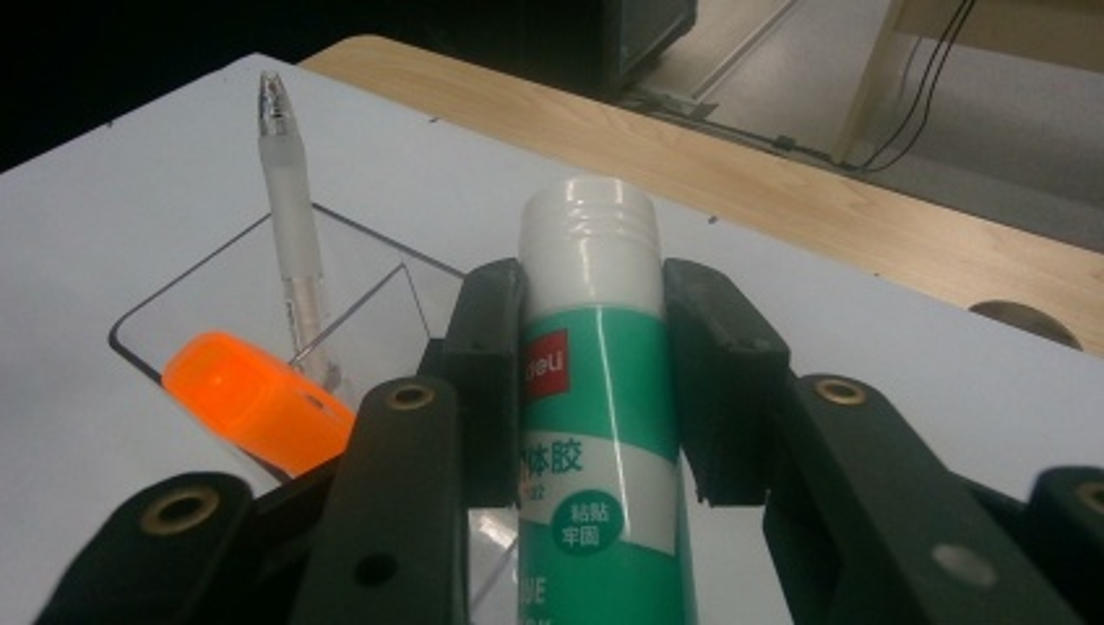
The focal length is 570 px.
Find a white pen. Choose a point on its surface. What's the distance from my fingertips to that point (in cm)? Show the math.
Where the fingertips would meet: at (596, 345), depth ≈ 11.2 cm
White pen: at (277, 141), depth ≈ 14.8 cm
Forward = object depth - fingertip depth = 14.8 - 11.2 = 3.6 cm
Right of the fingertips ≈ -8.1 cm
Down from the fingertips ≈ -5.1 cm
Total distance = sqrt(forward^2 + right^2 + down^2) = sqrt(3.6^2 + (-8.1)^2 + (-5.1)^2) = 10.2 cm
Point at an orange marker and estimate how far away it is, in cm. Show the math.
Location: (266, 410)
Edge pixels: (232, 440), (284, 362)
Apparent size = sqrt((284 - 232)^2 + (440 - 362)^2) = 94 px
Actual size ≈ 1.6 cm
Depth = focal length * actual size / apparent size = 570 * 1.6 / 94 = 9.7 cm
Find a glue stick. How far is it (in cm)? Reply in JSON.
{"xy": [600, 558], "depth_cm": 7.1}
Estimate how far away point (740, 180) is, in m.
0.36
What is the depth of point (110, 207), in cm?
33.7
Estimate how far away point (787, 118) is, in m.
1.62
